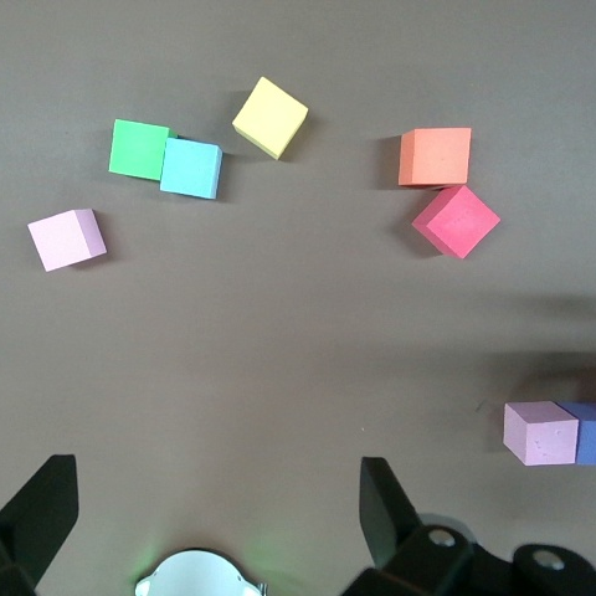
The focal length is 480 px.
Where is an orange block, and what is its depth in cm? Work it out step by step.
Position in the image: (433, 158)
Edges: (400, 157), (468, 157)
Size in pixels = 468 − 400 = 68 px
Actual size ≈ 7.4 cm
Depth = focal length × actual size / size in pixels = 480 × 7.4 / 68 = 52.2 cm
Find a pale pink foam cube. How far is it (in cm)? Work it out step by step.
Position in the image: (66, 236)
Edges: (38, 248), (97, 228)
Size in pixels = √((97 − 38)² + (248 − 228)²) = 62 px
Actual size ≈ 7.4 cm
Depth = focal length × actual size / size in pixels = 480 × 7.4 / 62 = 57.3 cm
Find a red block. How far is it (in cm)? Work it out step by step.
Position in the image: (456, 220)
Edges: (433, 200), (478, 242)
Size in pixels = √((478 − 433)² + (242 − 200)²) = 62 px
Actual size ≈ 7.3 cm
Depth = focal length × actual size / size in pixels = 480 × 7.3 / 62 = 56.5 cm
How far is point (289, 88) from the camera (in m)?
0.58
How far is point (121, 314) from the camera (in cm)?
65.0
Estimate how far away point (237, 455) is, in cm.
68.6
